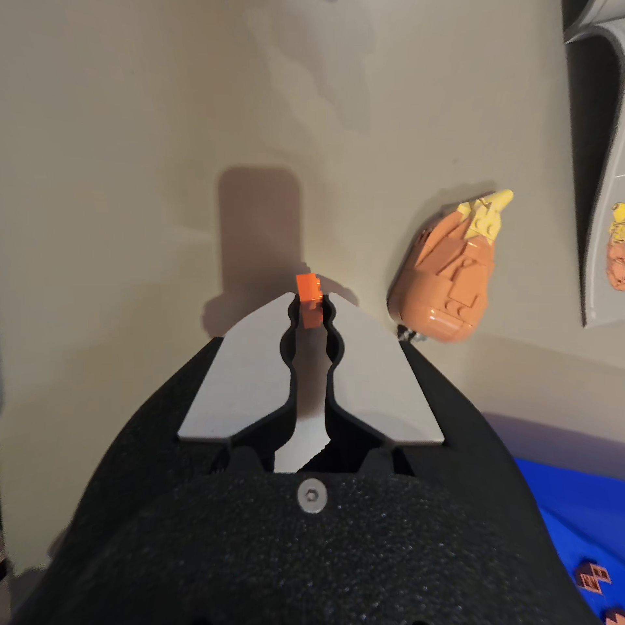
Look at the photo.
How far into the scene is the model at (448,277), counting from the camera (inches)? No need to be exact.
6 in
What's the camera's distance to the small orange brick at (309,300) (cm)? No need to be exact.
13 cm
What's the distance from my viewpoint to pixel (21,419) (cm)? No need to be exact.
16 cm
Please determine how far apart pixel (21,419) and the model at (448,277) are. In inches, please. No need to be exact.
11 in
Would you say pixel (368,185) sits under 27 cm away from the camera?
Yep
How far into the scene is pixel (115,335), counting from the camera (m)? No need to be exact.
0.16 m
